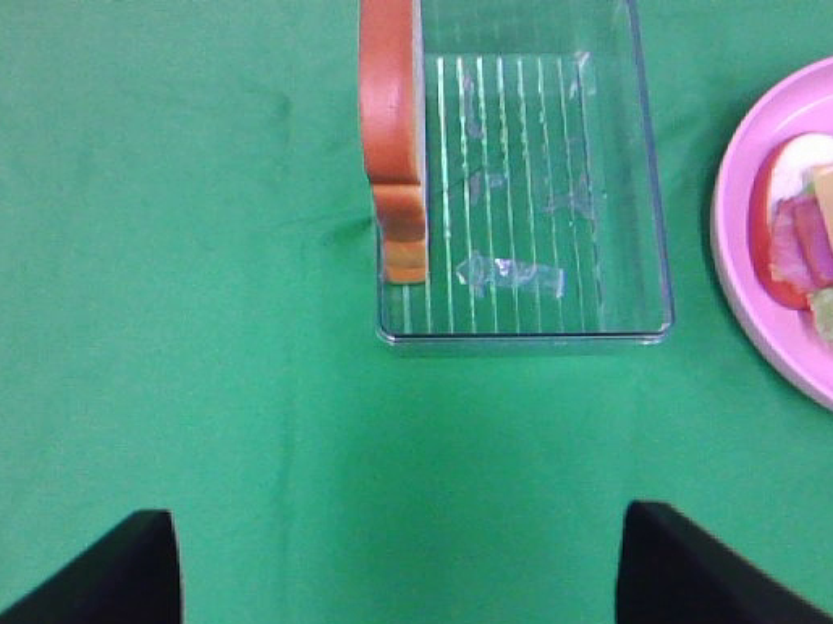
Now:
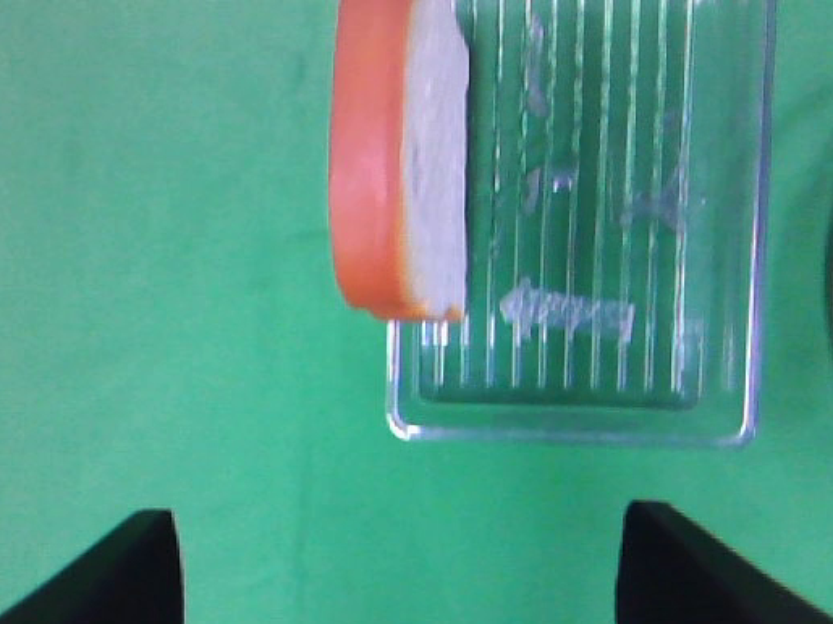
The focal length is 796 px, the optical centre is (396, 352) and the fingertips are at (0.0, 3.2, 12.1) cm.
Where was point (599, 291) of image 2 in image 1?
[535, 259]
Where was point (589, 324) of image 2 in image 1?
[529, 283]
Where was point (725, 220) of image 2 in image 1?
[623, 209]
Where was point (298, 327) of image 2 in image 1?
[282, 294]
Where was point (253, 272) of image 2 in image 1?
[243, 252]
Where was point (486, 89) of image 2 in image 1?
[432, 122]
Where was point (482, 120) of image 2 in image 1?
[431, 140]
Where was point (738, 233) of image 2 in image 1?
[633, 218]
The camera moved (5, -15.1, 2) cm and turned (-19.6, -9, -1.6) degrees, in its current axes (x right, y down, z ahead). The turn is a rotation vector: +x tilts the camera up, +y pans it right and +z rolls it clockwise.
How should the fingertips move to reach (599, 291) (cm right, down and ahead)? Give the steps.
Match in image 1: (535, 259)
Lens distortion: small
With the camera's turn undone = (535, 259) rotated by (19.6, 9, 1.6) degrees = (700, -46)
Shift in y = -46 - 291 = -337 px
Pixels from centre = -46 - 352 = -398 px
Depth = (focal length · move down - pixels from centre · move ahead) / shift = (796 · (-15.1) - (-398) · 2) / (-337) = (-12019.6 - (-796)) / (-337) = -11223.6 / (-337) = 33.3 cm
Right of the camera = (x - centre x) · depth / focal length = (599 - 396) · 33.3 / 796 = 8.5 cm
Down from the camera = (y - centre y) · depth / focal length = (291 - 352) · 33.3 / 796 = -2.6 cm
From the fingertips = (right, down, depth) - fingertips = (8.5, -2.6, 33.3) - (0.0, 3.2, 12.1) = (8.5, -5.8, 21.2) cm
Is that point where the fingertips would close? no
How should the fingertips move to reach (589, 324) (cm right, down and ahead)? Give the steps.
Match in image 1: (529, 283)
Lens distortion: small
With the camera's turn undone = (529, 283) rotated by (19.6, 9, 1.6) degrees = (690, -16)
Shift in y = -16 - 324 = -340 px
Pixels from centre = -16 - 352 = -368 px
Depth = (focal length · move down - pixels from centre · move ahead) / shift = (796 · (-15.1) - (-368) · 2) / (-340) = (-12019.6 - (-736)) / (-340) = -11283.6 / (-340) = 33.2 cm
Right of the camera = (x - centre x) · depth / focal length = (589 - 396) · 33.2 / 796 = 8.0 cm
Down from the camera = (y - centre y) · depth / focal length = (324 - 352) · 33.2 / 796 = -1.2 cm
From the fingertips = (right, down, depth) - fingertips = (8.0, -1.2, 33.2) - (0.0, 3.2, 12.1) = (8.0, -4.4, 21.1) cm
Is that point where the fingertips would close? no
